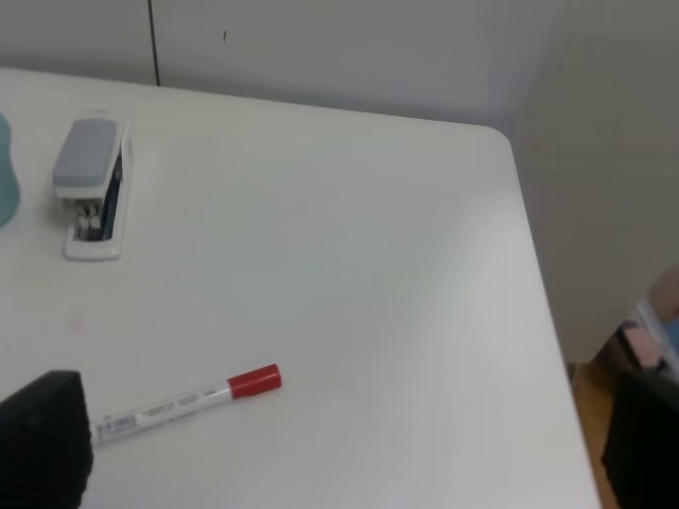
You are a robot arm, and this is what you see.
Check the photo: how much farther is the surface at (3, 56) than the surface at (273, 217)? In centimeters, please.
approx. 11.4 cm

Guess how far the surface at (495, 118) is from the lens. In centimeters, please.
approx. 74.5 cm

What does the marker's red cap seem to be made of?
Plastic

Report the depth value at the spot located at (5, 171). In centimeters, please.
approx. 53.4 cm

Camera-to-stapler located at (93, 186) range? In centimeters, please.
approx. 51.0 cm

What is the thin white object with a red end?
A marker pen

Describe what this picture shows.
A white table holds a grey and white stapler-like desk tool and a white marker with a red cap, with part of a teal object at the left edge and dark gripper fingers in the lower corners.

